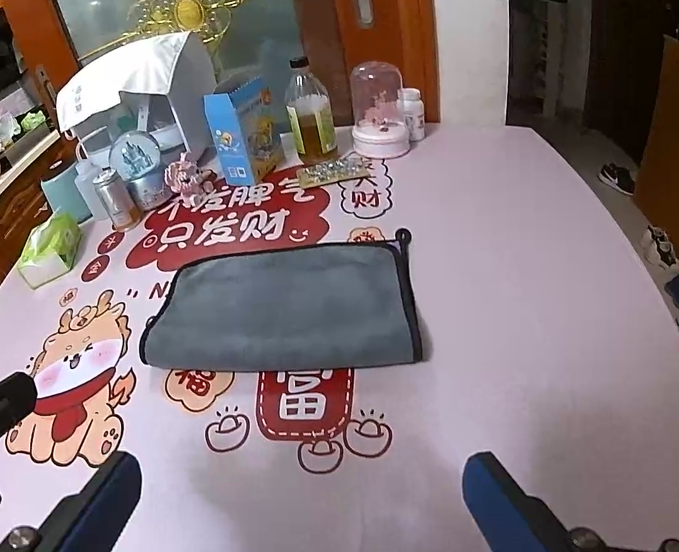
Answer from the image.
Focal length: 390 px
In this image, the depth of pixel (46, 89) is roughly 72 centimeters.
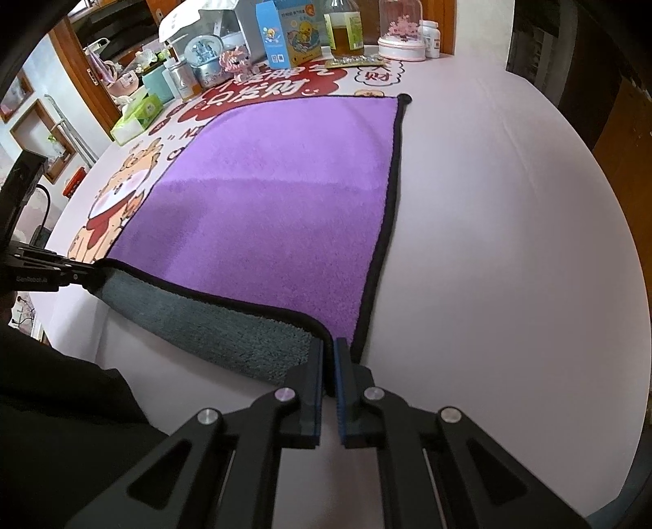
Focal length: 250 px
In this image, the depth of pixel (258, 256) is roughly 18 centimeters.
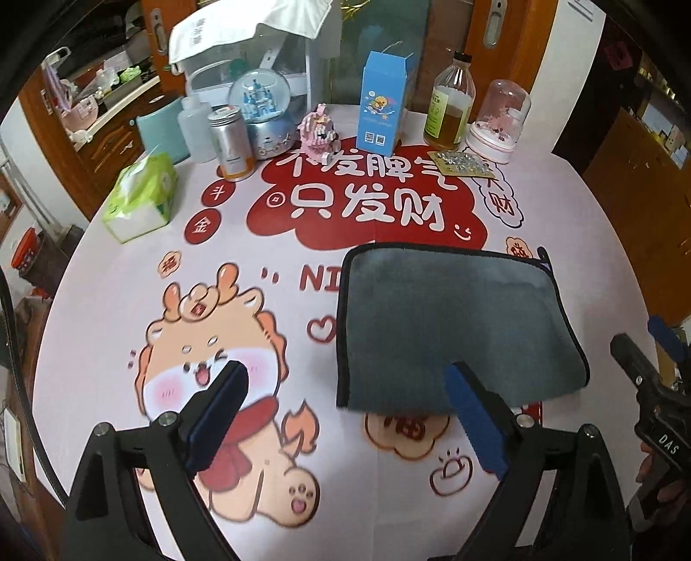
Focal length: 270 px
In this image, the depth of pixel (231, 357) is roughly 24 centimeters.
